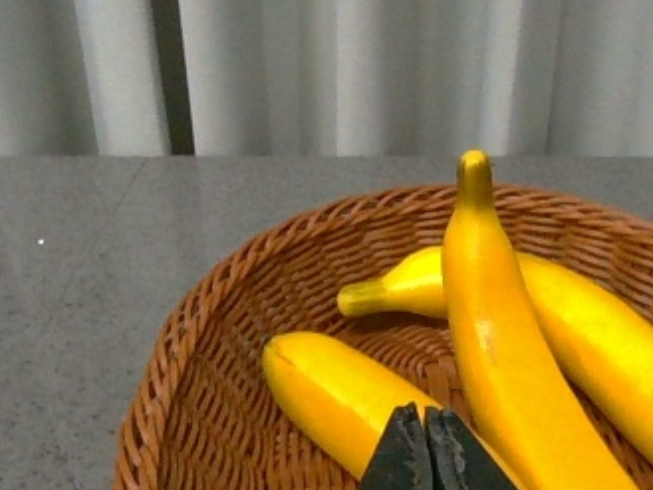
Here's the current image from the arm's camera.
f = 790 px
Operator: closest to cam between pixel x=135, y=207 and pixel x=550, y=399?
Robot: pixel x=550, y=399
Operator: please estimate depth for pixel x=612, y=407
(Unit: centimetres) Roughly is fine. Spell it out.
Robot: thirty-two centimetres
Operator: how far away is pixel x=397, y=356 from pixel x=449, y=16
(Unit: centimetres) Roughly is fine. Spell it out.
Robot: thirty-three centimetres
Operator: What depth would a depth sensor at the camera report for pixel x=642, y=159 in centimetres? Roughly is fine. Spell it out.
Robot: sixty-one centimetres
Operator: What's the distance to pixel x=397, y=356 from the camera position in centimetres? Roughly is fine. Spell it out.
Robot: thirty-seven centimetres
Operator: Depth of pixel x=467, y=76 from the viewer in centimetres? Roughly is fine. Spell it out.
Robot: sixty-two centimetres
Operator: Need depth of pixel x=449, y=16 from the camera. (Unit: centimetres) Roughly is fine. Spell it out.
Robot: sixty-one centimetres
